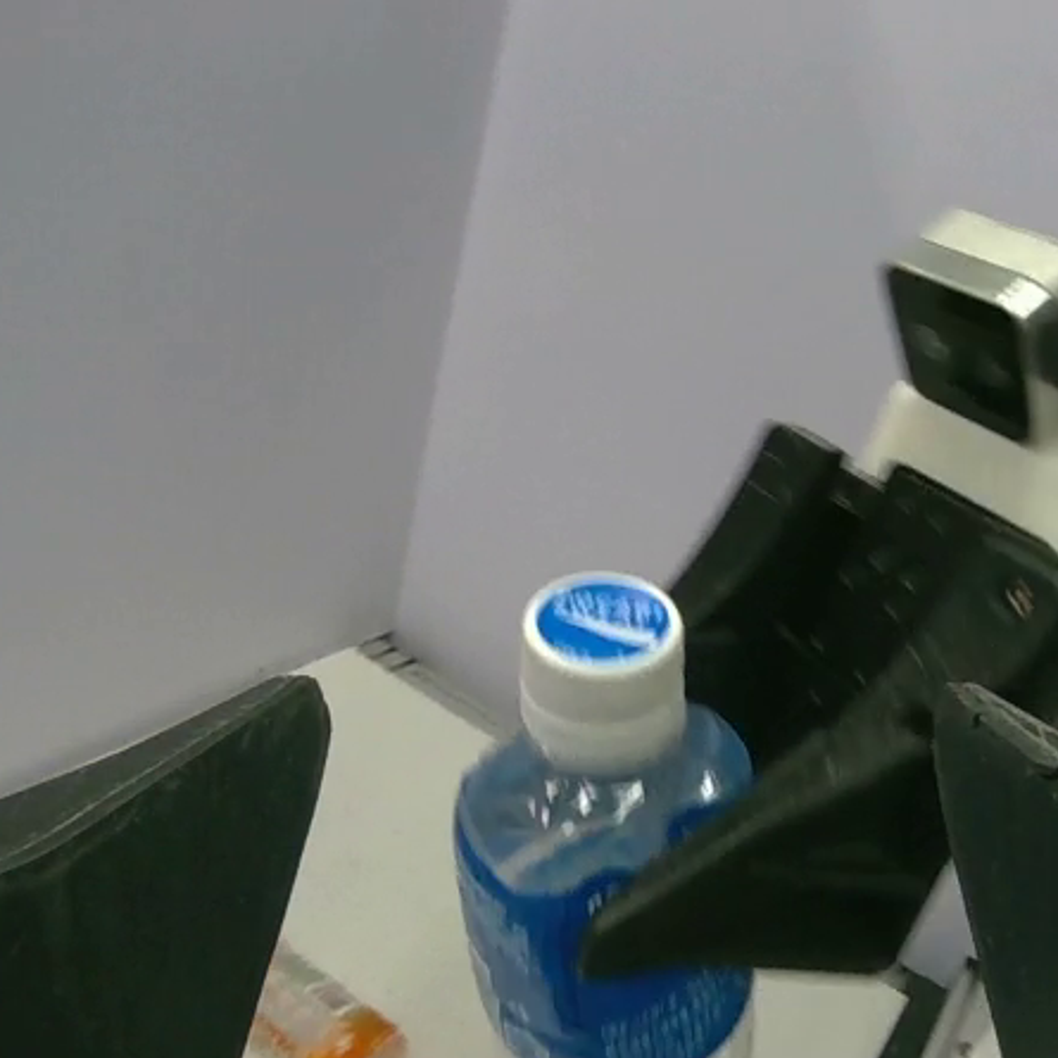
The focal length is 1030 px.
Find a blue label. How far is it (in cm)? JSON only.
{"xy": [602, 619], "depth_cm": 18.5}
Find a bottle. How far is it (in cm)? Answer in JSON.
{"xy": [322, 1035], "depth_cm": 68.5}
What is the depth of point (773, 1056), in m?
0.84
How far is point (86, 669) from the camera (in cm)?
87.4
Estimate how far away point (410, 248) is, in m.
0.98
